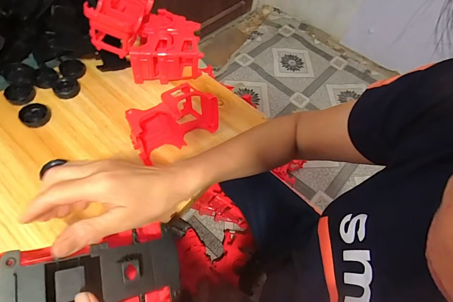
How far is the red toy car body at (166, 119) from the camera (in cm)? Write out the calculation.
Opposite edges: (131, 142), (218, 100)
Actual span ~ 16.6 cm
Span in the image = sqrt((218 - 131)**2 + (142 - 100)**2) = 97 px
Focal length ~ 280 px
Depth = focal length * actual span / span in the image = 280 * 16.6 / 97 = 47.9 cm
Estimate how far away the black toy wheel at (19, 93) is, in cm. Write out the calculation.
Opposite edges: (3, 94), (35, 94)
Actual span ~ 6.0 cm
Span in the image = 35 - 3 = 32 px
Depth = focal length * actual span / span in the image = 280 * 6.0 / 32 = 52.5 cm
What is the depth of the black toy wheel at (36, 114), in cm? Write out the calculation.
Opposite edges: (18, 115), (51, 115)
Actual span ~ 5.9 cm
Span in the image = 51 - 18 = 33 px
Depth = focal length * actual span / span in the image = 280 * 5.9 / 33 = 50.1 cm
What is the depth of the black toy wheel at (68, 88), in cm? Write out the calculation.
Opposite edges: (52, 88), (80, 88)
Actual span ~ 5.5 cm
Span in the image = 80 - 52 = 28 px
Depth = focal length * actual span / span in the image = 280 * 5.5 / 28 = 55.0 cm
